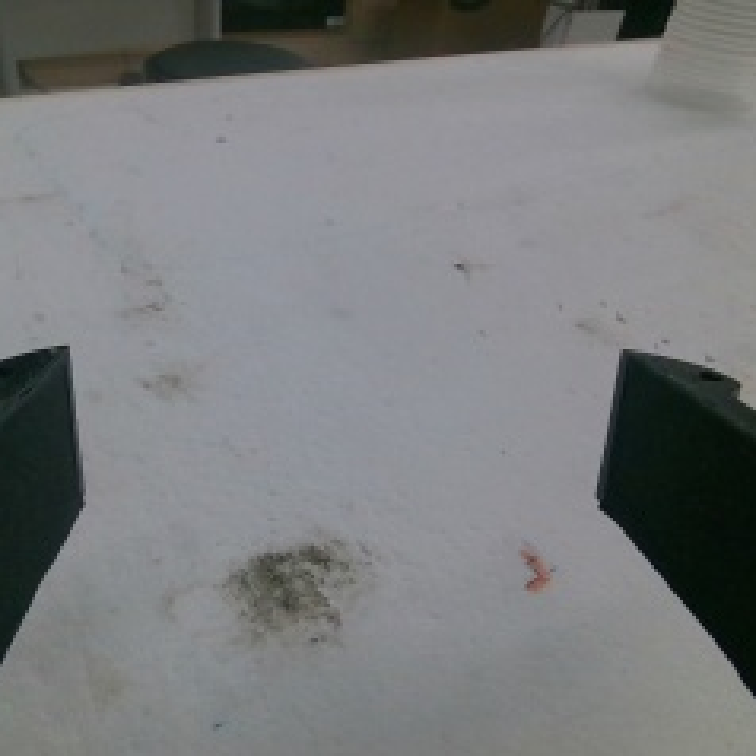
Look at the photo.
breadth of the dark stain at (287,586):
25 mm
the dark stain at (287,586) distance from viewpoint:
150 mm
